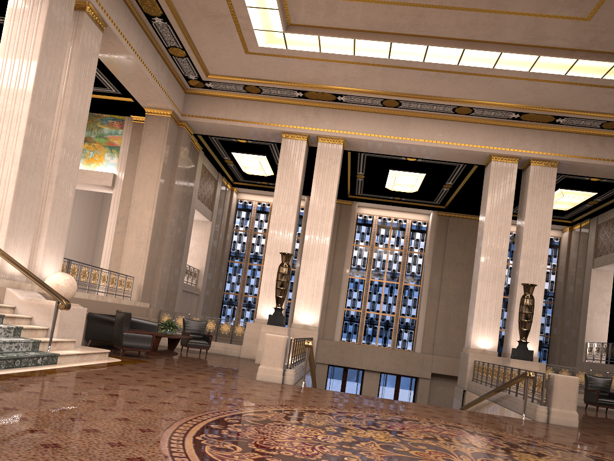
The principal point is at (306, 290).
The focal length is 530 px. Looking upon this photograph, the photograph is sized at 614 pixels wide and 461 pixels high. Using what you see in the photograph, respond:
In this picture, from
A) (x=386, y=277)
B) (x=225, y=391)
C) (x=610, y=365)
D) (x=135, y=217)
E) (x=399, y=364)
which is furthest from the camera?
(x=386, y=277)

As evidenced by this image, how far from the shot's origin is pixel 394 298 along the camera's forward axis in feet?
70.6

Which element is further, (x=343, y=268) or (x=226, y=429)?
(x=343, y=268)

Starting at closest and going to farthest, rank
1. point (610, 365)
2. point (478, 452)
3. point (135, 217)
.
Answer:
point (478, 452) → point (135, 217) → point (610, 365)

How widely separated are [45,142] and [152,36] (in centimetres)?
474

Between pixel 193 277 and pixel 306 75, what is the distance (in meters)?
8.65

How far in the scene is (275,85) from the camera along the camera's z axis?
550 inches

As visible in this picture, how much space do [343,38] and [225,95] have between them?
463 cm

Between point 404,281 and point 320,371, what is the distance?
16.5 ft

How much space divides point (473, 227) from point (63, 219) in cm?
1568

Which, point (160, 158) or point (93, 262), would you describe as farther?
point (93, 262)

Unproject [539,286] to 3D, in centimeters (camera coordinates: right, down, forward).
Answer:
(614, -12, 1396)

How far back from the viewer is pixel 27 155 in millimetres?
8626

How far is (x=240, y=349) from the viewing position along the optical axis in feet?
46.8

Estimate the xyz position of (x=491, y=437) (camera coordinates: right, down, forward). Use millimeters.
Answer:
(2207, 1747, 6324)

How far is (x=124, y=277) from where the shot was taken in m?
13.3

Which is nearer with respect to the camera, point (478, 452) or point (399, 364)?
point (478, 452)

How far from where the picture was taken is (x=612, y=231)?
17514 mm

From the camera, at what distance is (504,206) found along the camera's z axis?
14199mm

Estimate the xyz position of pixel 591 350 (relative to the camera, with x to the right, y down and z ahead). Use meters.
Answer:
(9.68, 2.01, 17.98)

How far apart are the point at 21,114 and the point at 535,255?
1216 centimetres

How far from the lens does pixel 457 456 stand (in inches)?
192

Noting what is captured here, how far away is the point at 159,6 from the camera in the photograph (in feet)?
36.4
